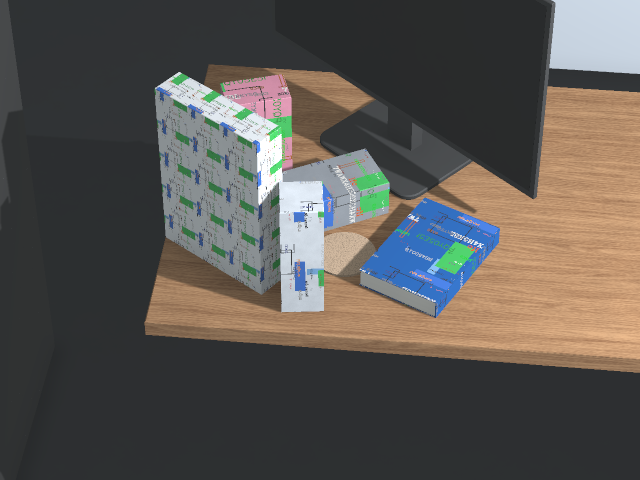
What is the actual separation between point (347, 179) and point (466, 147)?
0.19m

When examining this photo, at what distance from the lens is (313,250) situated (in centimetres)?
282.2

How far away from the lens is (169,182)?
293.8cm

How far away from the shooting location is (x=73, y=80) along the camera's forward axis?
4.54 meters

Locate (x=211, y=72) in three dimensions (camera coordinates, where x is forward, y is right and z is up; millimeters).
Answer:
(3340, -187, 289)

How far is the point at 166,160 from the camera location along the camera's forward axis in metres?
2.91

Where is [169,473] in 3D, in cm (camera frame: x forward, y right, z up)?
(365.3, -28.4, -44.1)

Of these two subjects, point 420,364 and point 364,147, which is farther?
point 420,364

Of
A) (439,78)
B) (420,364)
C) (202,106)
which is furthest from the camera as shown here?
(420,364)

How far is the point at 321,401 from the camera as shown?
3.79m

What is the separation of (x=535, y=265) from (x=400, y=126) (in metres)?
0.35

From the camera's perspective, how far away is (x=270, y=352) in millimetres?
3886

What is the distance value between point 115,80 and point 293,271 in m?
1.80

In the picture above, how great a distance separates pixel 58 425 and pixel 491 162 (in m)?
1.17

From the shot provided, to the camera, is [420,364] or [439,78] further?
[420,364]

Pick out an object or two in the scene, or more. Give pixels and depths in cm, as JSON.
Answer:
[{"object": "box", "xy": [220, 180], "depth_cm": 284.2}, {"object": "book", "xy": [429, 257], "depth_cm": 294.8}]

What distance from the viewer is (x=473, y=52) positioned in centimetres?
290.6

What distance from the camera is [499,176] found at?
9.865 ft
